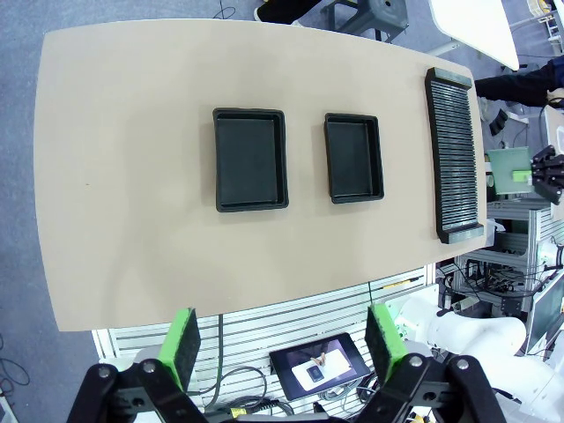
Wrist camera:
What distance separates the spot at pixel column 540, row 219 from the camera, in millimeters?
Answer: 1317 mm
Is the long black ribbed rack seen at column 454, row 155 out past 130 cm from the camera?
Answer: no
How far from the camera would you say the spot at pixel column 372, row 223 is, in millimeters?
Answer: 720 mm
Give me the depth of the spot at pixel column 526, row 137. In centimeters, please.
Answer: 245.4 cm
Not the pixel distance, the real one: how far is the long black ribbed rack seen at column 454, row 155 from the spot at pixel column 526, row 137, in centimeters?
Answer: 266.1 cm
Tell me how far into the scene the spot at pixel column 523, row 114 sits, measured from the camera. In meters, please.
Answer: 2.493 m
